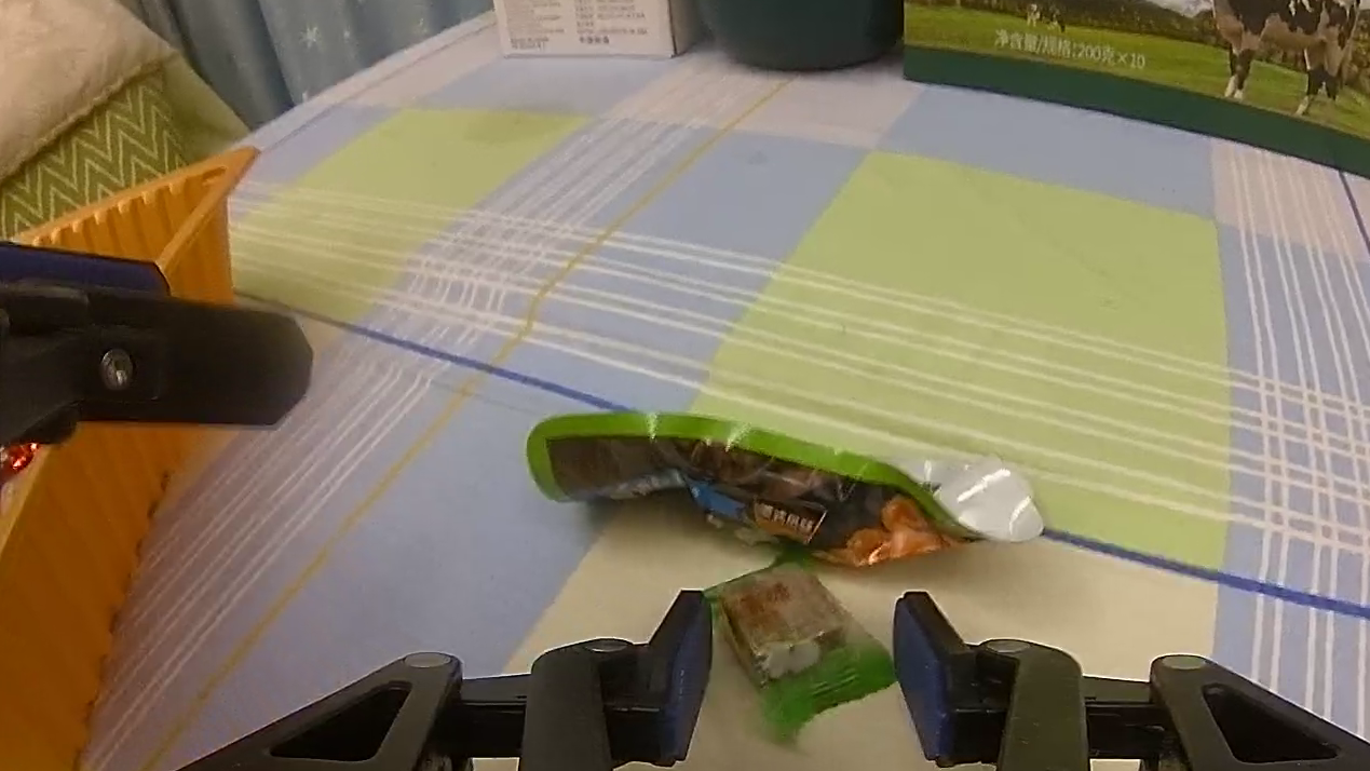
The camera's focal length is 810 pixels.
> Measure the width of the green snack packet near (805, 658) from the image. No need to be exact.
Approx. 0.02 m.
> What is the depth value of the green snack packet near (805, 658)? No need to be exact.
Approx. 0.15 m.
